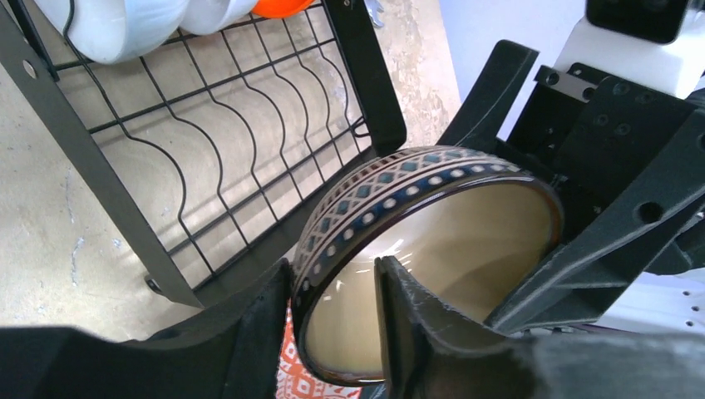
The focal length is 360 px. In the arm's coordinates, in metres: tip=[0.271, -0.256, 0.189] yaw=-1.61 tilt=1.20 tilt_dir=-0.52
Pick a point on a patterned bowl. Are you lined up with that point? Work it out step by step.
Patterned bowl: pixel (397, 214)
Spot straight below the gripper: (339, 263)
Error right in the picture ≈ -0.026 m (measured parallel to the ground, though from here the point appears right of the landing spot)
Error up in the picture ≈ 0.015 m
Picture right, in the arm's axes = (cos(yaw), sin(yaw)) = (cos(-1.61), sin(-1.61)) = (-0.039, -0.999)
Picture up, in the arm's axes = (-sin(yaw), cos(yaw)) = (0.999, -0.039)
Move = error right × picture right + error up × picture up = -0.026 × (-0.039, -0.999) + 0.015 × (0.999, -0.039) = (0.016, 0.025) m
New position = tip + move = (0.271, -0.256) + (0.016, 0.025) = (0.287, -0.231) m
Length of the move = √(0.016² + 0.025²) = 0.030 m
Lined up (within 0.02 m)? 0.030 ≥ 0.02, so no
